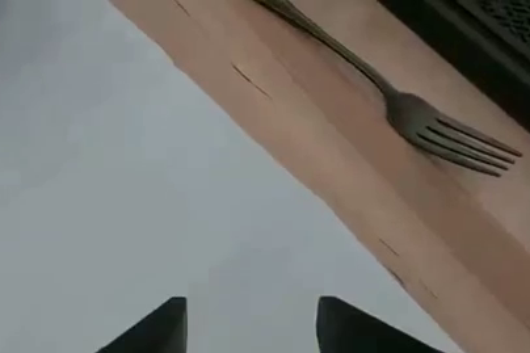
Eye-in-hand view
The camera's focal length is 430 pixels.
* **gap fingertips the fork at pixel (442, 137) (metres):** 0.174
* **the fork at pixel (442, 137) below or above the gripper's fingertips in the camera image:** above
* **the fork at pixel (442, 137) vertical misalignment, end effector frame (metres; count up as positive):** 0.028
